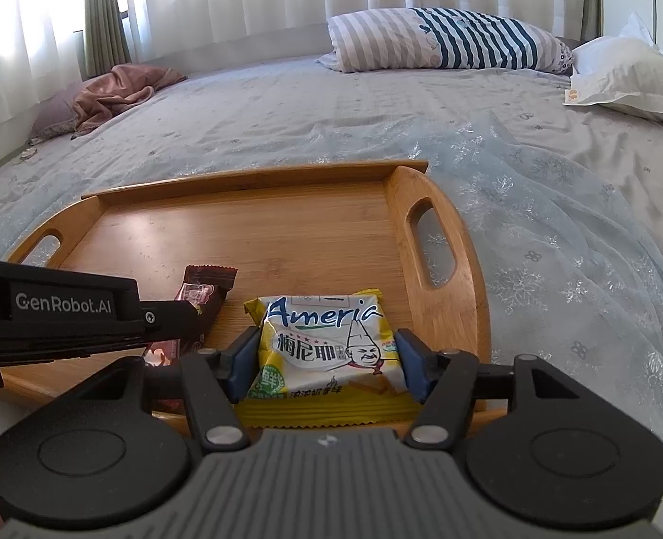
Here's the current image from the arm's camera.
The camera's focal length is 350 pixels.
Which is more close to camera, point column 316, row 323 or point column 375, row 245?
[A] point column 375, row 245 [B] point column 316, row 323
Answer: [B]
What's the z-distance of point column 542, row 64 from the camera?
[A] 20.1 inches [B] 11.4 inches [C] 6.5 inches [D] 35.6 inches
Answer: [D]
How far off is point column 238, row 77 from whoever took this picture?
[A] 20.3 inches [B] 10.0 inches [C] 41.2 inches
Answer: [C]
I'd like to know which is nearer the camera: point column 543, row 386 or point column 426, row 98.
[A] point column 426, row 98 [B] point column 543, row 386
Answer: [B]
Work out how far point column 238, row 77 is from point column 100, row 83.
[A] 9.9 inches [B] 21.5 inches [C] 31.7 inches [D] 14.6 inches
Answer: [B]
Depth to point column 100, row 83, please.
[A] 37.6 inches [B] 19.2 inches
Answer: [A]
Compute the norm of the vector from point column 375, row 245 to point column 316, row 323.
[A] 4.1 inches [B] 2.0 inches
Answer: [A]
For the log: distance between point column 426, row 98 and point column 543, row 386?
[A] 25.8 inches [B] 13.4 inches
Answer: [A]
